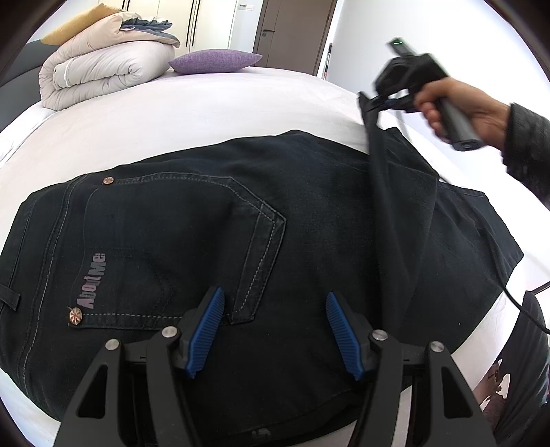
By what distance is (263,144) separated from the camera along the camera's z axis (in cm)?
19.2

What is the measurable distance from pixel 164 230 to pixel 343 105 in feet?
2.020

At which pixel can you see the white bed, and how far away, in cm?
(206,110), 31.6 cm

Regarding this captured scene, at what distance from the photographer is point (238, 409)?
7.6 centimetres

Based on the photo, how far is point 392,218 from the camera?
5.92 inches

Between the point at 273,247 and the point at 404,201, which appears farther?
the point at 404,201

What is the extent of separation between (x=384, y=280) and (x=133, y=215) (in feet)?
0.561

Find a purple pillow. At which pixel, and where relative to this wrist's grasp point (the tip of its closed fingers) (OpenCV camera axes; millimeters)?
(213, 62), offset (-270, -790, 507)

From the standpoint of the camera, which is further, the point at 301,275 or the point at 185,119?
the point at 185,119

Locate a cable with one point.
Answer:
(513, 300)

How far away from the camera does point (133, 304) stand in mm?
93

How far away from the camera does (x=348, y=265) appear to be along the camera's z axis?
0.135 m

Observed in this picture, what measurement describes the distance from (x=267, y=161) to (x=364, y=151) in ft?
0.672

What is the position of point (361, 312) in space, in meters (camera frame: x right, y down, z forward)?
(0.052, 0.045, 0.119)

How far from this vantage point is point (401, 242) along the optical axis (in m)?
0.143

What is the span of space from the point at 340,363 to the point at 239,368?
5.4 centimetres

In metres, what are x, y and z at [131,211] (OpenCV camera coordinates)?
(-0.100, -0.019, 0.120)

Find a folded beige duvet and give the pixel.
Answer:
(103, 72)

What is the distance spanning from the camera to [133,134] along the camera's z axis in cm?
23.8

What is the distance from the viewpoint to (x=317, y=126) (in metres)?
0.333

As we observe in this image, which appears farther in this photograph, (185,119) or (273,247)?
(185,119)
